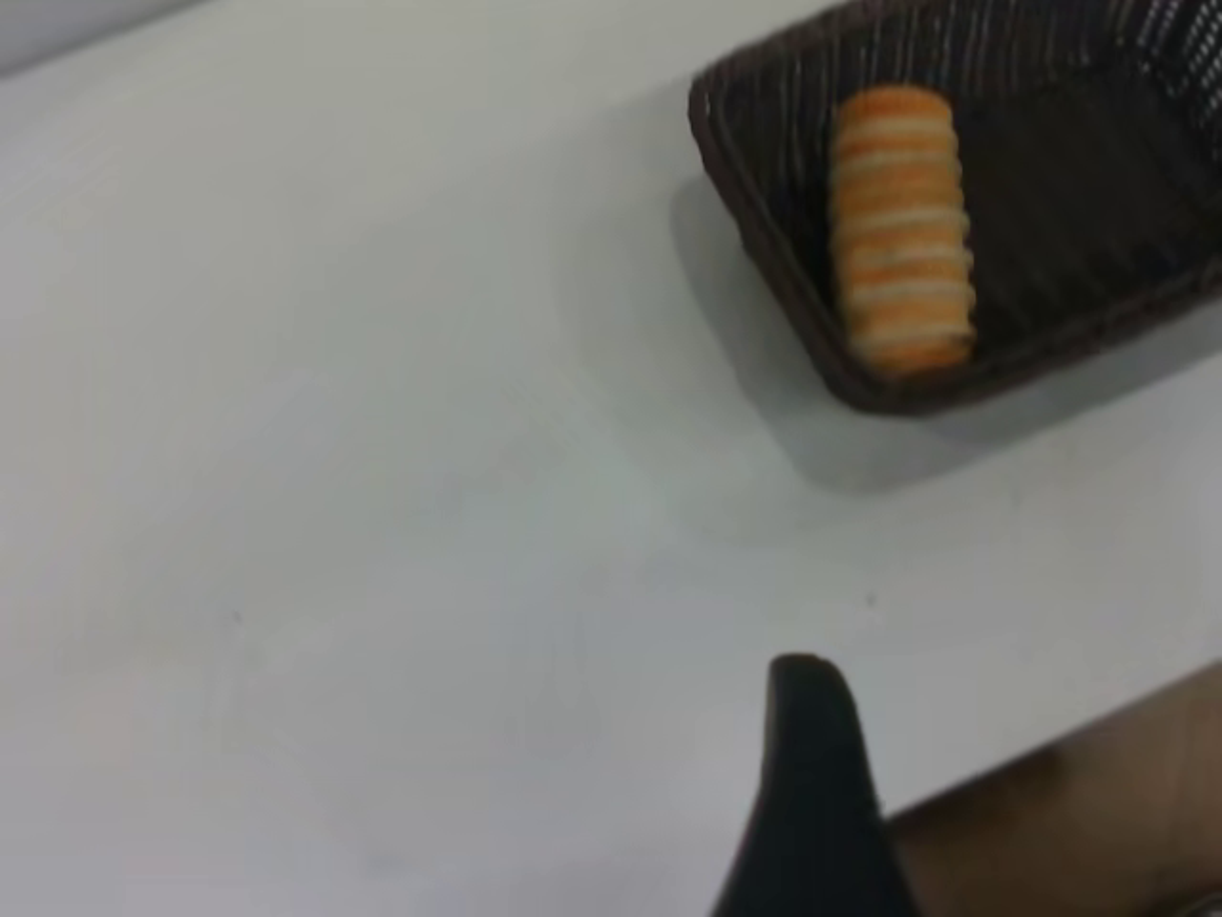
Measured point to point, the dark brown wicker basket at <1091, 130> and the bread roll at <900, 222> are 0.16 metres apart.
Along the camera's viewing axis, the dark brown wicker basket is 0.62 metres out.
